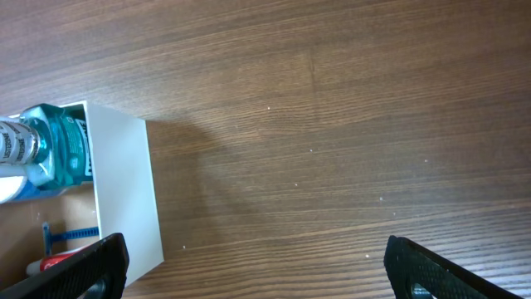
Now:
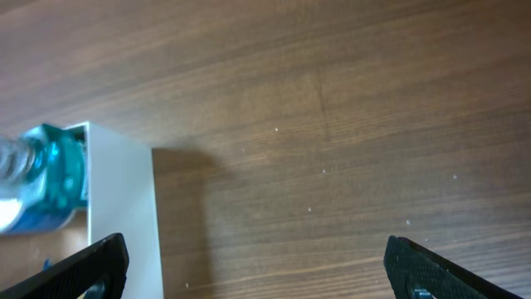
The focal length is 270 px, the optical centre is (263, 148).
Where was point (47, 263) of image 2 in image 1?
[50, 225]
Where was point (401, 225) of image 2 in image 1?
[375, 201]
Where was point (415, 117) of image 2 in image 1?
[398, 103]
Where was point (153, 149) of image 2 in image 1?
[148, 121]
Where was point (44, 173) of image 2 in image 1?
[50, 154]
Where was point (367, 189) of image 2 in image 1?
[348, 168]
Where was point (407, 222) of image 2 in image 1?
[380, 198]
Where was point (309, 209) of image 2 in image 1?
[296, 184]
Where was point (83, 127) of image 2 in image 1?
[82, 105]
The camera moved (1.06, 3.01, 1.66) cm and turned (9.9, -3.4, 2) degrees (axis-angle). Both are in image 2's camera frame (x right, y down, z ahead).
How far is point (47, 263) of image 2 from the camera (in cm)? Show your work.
In image 1: (50, 225)
Lens distortion: small
Without the rotation = (50, 225) rotated by (-9.9, 3.4, -2) degrees = (65, 281)
Disparity in x = 65 - 47 = 18 px
Pixels from centre = 65 - 263 = -198 px
Depth = (focal length × move right - pixels from centre × move ahead) / disparity = (270 × 1.06 - (-198) × 1.66) / 18 = (286.2 - (-328.68)) / 18 = 614.88 / 18 = 34.2 cm
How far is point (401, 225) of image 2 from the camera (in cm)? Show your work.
In image 1: (375, 201)
Lens distortion: small
Without the rotation = (375, 201) rotated by (-9.9, 3.4, -2) degrees = (403, 249)
Disparity in y = 249 - 225 = 24 px
Pixels from centre = 249 - 148 = 101 px
Depth = (focal length × move down - pixels from centre × move ahead) / disparity = (270 × 3.01 - 101 × 1.66) / 24 = (812.7 - 167.66) / 24 = 645.04 / 24 = 26.9 cm
